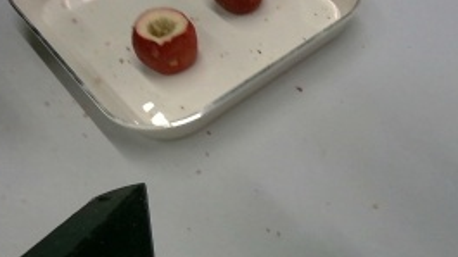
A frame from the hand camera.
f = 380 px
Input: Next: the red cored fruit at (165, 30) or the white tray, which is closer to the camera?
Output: red cored fruit
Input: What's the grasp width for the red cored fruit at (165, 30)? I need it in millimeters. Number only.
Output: 29
